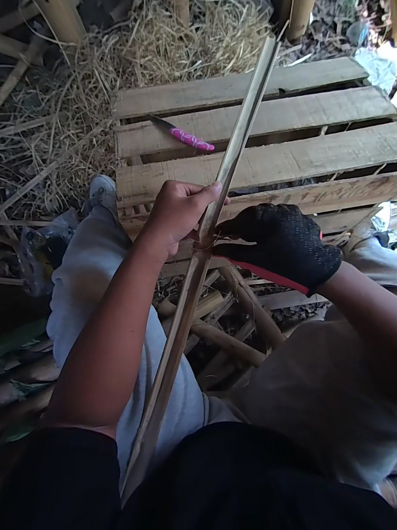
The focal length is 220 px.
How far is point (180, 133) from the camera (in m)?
0.437
